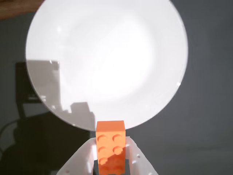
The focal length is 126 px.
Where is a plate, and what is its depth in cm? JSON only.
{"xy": [109, 54], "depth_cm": 15.4}
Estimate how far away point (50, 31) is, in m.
0.148
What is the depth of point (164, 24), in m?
0.146
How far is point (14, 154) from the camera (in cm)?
15.9
